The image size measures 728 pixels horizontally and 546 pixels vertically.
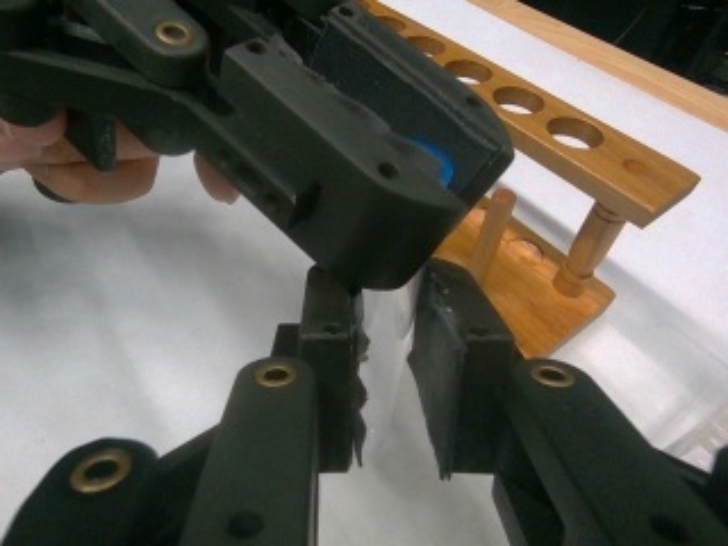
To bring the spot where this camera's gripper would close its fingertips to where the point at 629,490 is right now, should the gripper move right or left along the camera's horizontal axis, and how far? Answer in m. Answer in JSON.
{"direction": "right", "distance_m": 0.024}

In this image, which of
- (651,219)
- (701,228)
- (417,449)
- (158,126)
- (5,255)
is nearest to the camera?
(158,126)

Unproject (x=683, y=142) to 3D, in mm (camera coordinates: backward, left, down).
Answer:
(-365, -228, -94)

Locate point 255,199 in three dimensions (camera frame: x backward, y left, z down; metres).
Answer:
(-0.080, 0.018, -0.012)

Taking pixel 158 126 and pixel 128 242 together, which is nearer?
pixel 158 126

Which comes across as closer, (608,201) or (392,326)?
(392,326)

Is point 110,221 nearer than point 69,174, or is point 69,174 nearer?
point 69,174

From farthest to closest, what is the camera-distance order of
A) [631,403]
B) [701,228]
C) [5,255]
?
[701,228] → [5,255] → [631,403]

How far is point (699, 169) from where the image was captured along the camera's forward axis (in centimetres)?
34.4

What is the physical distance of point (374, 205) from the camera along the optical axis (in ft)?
0.235

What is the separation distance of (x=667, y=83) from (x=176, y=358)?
0.488 meters

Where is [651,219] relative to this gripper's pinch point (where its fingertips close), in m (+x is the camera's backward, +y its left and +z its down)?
(-0.069, -0.100, -0.025)

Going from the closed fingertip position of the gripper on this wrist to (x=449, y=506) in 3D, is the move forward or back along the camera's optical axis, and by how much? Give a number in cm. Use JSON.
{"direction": "forward", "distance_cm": 7.6}

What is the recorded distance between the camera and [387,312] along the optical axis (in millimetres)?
88

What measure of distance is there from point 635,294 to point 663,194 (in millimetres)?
97

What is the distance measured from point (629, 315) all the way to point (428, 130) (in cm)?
21.3

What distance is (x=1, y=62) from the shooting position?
0.075 m

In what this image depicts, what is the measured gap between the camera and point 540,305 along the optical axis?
9.32 inches

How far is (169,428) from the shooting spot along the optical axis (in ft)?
0.649

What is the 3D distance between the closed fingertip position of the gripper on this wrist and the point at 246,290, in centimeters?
14.8

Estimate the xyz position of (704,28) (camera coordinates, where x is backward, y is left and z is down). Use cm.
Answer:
(-135.8, -90.1, -65.1)

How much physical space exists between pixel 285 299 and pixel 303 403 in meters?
0.186

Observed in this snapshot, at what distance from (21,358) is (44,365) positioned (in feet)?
0.039

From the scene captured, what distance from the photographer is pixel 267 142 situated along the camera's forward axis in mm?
77

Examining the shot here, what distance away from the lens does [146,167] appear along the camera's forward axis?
0.508ft

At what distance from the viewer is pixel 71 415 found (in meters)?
0.197

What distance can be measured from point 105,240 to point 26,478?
0.418ft
